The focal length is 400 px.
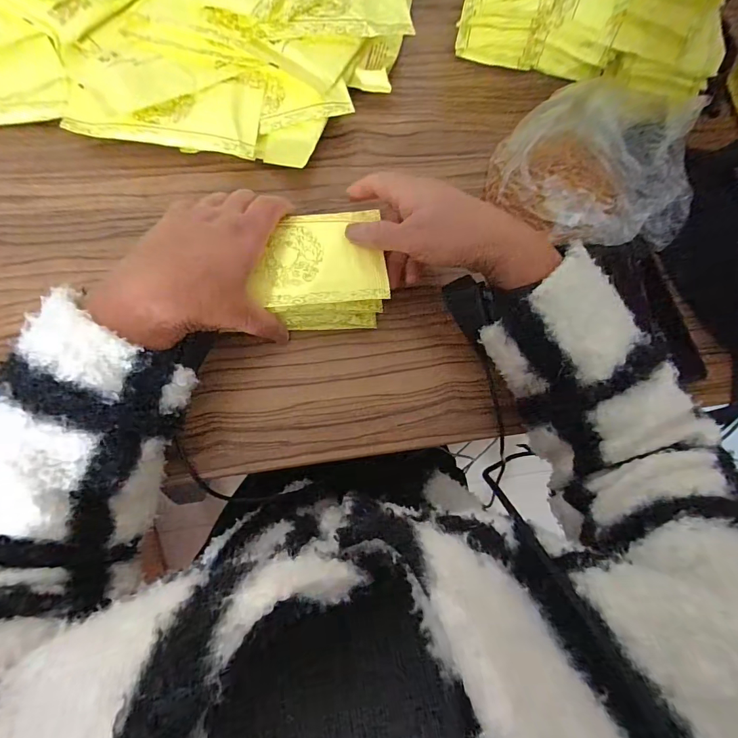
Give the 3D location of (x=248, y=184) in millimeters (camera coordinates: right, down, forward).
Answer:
(-121, -184, 395)

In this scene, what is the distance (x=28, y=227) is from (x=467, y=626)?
1.539 feet

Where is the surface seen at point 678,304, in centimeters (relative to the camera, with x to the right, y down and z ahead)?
(31.2, -6.4, 39.8)

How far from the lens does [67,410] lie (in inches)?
8.73

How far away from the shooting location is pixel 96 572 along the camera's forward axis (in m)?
0.255

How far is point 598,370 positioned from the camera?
276 millimetres

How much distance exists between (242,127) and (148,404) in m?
0.291

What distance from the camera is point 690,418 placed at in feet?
0.954

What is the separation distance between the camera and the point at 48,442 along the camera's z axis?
224mm

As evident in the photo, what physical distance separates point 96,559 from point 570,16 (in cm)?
63.7

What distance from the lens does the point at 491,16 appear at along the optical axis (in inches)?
16.71

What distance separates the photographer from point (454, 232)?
0.294 m

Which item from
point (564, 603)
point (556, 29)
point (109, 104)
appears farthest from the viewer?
point (556, 29)

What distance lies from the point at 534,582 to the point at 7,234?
1.632 ft

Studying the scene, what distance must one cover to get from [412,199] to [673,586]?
277 mm

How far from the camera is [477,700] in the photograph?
12.3 cm

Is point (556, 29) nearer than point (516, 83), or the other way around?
point (556, 29)

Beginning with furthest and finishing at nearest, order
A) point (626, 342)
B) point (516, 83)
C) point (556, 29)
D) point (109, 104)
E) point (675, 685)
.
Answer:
1. point (516, 83)
2. point (556, 29)
3. point (109, 104)
4. point (626, 342)
5. point (675, 685)

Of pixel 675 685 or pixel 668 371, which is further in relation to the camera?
pixel 668 371

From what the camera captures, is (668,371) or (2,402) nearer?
(2,402)

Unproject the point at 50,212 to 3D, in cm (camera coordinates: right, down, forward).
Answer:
(-29.7, -14.6, 36.8)

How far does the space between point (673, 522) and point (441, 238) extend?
9.24 inches

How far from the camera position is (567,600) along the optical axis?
0.180 metres
